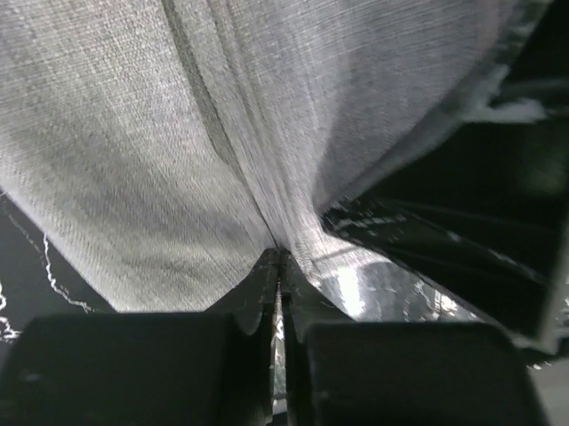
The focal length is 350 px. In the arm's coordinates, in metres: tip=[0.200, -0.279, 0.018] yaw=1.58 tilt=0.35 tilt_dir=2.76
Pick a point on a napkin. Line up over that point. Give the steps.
Napkin: pixel (169, 133)
Spot straight below the gripper: (281, 261)
Gap right in the image ≈ -0.038 m
Gap up in the image ≈ 0.057 m
Image right, in the arm's axes = (cos(yaw), sin(yaw)) = (cos(1.58), sin(1.58)) = (-0.009, 1.000)
Image up, in the arm's axes = (-sin(yaw), cos(yaw)) = (-1.000, -0.009)
Move = gap right × image right + gap up × image up = -0.038 × (-0.009, 1.000) + 0.057 × (-1.000, -0.009) = (-0.057, -0.039) m
Goal = tip + move = (0.200, -0.279) + (-0.057, -0.039) = (0.143, -0.318) m
Distance to move = √((-0.057)² + (-0.039)²) = 0.069 m
Lined up already (within 0.02 m)? 0.069 ≥ 0.02, so no
